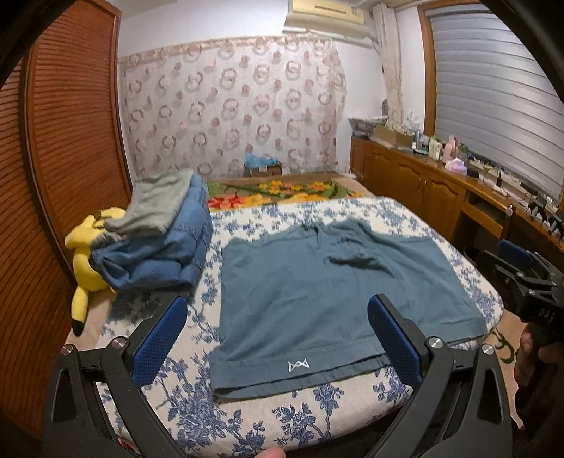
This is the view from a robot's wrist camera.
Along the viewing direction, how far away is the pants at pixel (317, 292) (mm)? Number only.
302

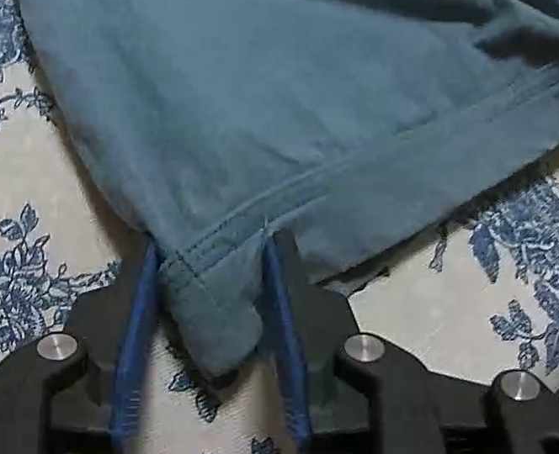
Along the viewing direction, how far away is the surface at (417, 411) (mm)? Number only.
71

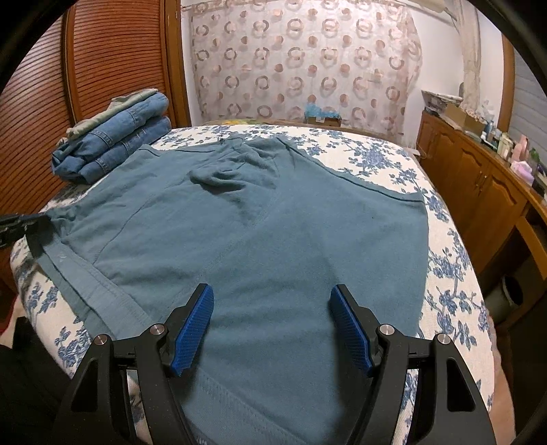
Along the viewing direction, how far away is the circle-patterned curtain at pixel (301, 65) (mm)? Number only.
1500

